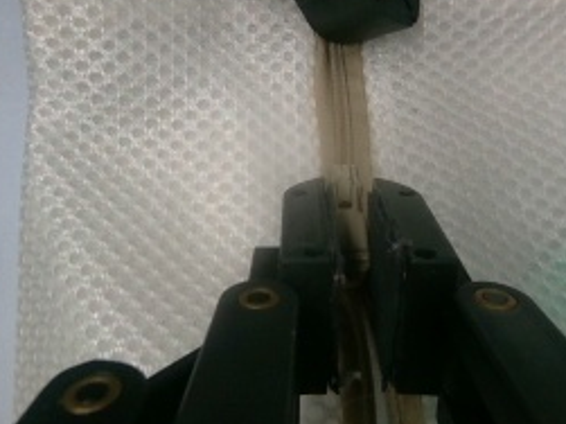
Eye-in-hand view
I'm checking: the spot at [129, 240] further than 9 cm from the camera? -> yes
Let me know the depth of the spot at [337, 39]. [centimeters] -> 11.8
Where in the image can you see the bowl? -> no bowl visible
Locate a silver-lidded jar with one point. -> no silver-lidded jar in view
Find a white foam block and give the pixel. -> not visible
